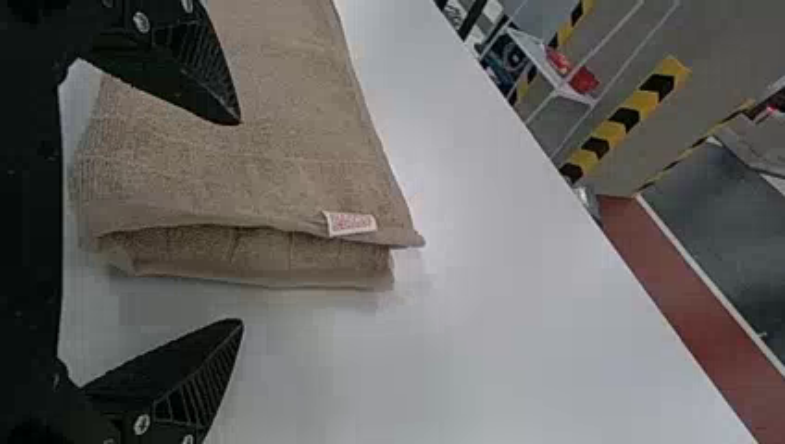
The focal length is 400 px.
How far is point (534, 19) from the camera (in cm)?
237.7
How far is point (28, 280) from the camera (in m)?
0.092
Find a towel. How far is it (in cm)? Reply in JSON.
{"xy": [202, 197], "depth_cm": 20.6}
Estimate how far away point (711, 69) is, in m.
1.796
